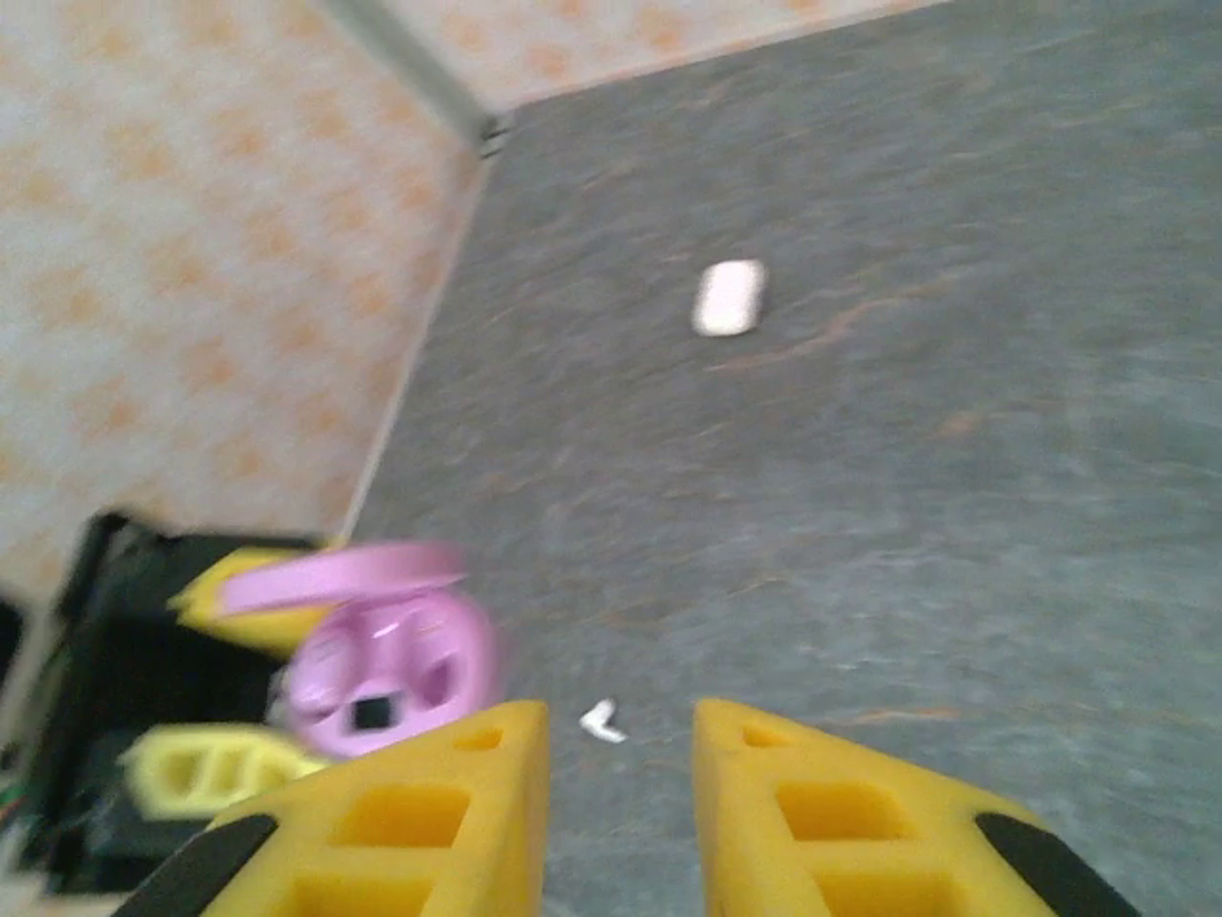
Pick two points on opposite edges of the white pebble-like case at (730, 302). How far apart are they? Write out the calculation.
Actual span ≈ 5.8 cm
Edges: (730, 262), (730, 335)
Span in pixels = 335 − 262 = 73 px
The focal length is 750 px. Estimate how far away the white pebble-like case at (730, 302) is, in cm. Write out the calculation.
Depth = focal length × actual span ÷ span in pixels = 750 × 5.8 ÷ 73 = 59.6 cm
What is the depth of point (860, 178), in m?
0.552
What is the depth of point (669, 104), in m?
0.703
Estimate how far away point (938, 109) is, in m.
0.534
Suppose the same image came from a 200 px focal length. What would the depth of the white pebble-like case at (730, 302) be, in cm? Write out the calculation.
Depth = focal length × actual span ÷ span in pixels = 200 × 5.8 ÷ 73 = 15.9 cm
